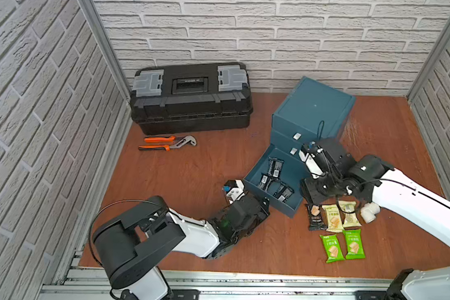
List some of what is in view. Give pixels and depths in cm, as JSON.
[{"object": "black plastic toolbox", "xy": [184, 98], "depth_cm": 98.7}, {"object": "orange handled groove pliers", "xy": [172, 141], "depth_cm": 107.5}]
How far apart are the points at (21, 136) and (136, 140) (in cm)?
40.5
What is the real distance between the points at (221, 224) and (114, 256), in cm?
30.0
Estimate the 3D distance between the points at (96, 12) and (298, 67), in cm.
73.2
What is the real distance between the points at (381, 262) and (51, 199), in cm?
92.7
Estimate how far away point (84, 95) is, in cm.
96.0
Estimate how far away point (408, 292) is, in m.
0.632
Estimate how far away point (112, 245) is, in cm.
46.5
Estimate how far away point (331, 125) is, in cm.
84.9
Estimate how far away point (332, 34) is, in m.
1.050
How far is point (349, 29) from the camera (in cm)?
104.3
